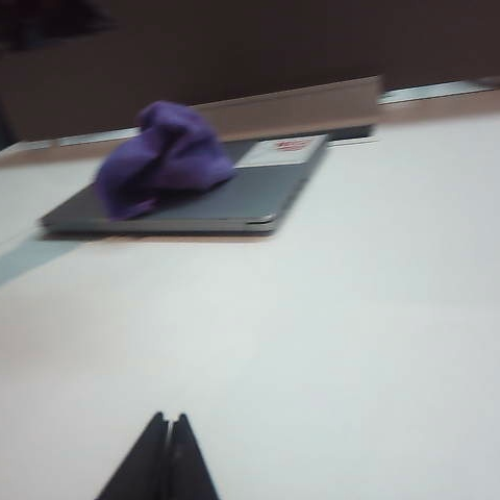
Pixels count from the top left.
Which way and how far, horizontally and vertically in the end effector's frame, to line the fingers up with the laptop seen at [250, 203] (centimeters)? Right 3.6 cm / down 13.6 cm.
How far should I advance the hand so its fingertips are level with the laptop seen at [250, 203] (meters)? Approximately 0.384 m.
